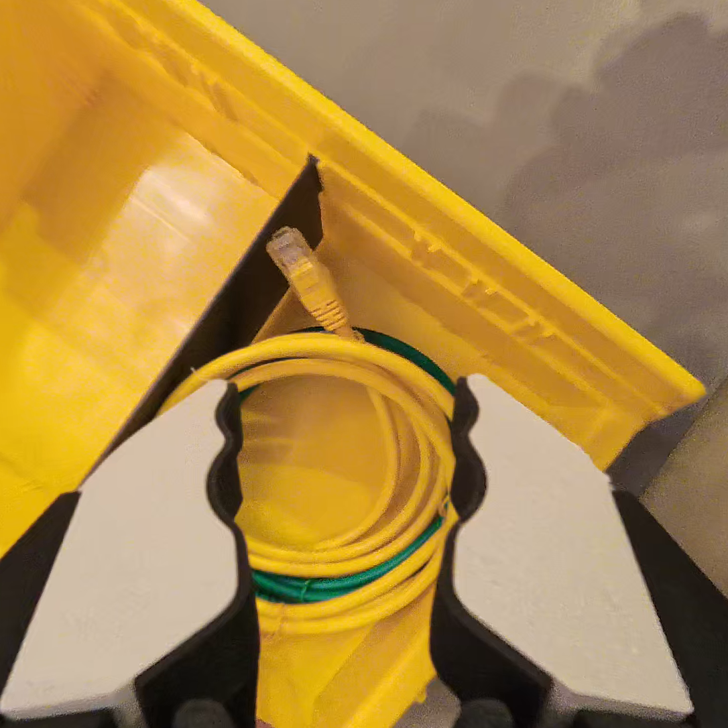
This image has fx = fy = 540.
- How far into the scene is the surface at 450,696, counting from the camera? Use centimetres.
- Estimated at 24.9 cm.
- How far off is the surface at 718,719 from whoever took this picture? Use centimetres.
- It's roughly 5.6 cm from the lens.
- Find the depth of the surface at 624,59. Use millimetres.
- 262 mm or so.
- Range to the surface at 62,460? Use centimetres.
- The surface at 62,460 sits about 26.1 cm away.
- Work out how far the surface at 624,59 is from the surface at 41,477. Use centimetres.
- Around 33.6 cm.
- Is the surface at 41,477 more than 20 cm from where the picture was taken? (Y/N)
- Y
